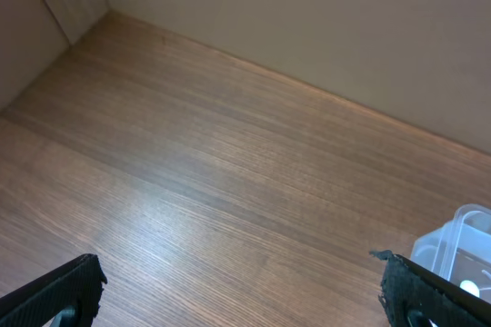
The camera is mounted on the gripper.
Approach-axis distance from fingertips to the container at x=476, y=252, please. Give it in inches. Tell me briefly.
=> 8.0 inches.
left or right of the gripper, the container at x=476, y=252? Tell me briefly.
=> Right, judging by the image.
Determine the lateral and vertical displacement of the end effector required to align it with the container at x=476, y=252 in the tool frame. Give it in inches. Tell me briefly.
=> Go 11.2 inches to the right and 7.2 inches down.
